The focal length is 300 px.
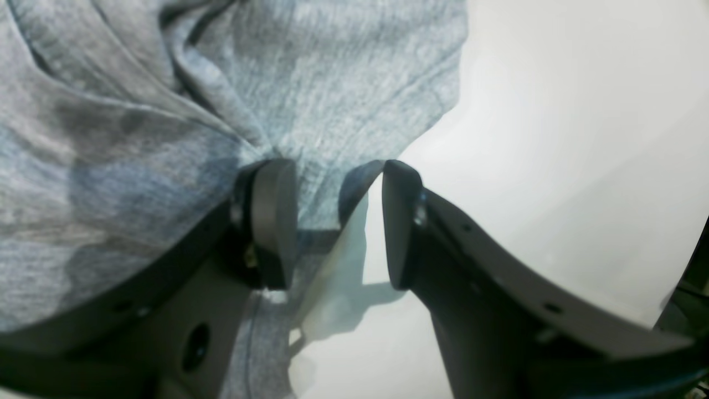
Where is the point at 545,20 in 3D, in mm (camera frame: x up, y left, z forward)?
(84, -88, 140)

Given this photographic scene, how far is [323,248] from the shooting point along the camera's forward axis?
0.431ft

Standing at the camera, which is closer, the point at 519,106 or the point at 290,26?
the point at 290,26

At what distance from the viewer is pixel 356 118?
11.8cm

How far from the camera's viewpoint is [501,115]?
0.490 ft

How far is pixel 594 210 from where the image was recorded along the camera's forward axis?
203 mm

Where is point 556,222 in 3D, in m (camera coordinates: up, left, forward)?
(-0.014, -0.128, 0.193)

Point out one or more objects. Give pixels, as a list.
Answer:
- T-shirt [138, 138]

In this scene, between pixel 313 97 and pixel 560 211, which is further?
pixel 560 211

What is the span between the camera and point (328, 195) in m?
0.123

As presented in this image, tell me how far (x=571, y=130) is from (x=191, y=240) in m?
0.193

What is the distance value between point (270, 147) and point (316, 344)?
107 millimetres

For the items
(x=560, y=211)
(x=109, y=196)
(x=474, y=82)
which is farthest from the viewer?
(x=560, y=211)

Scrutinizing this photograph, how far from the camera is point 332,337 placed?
16.1 centimetres

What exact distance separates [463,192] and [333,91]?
8.7 centimetres

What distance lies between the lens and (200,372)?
6.9 cm

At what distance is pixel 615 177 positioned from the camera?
19.8 cm

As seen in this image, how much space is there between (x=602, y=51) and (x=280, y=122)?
17.1cm
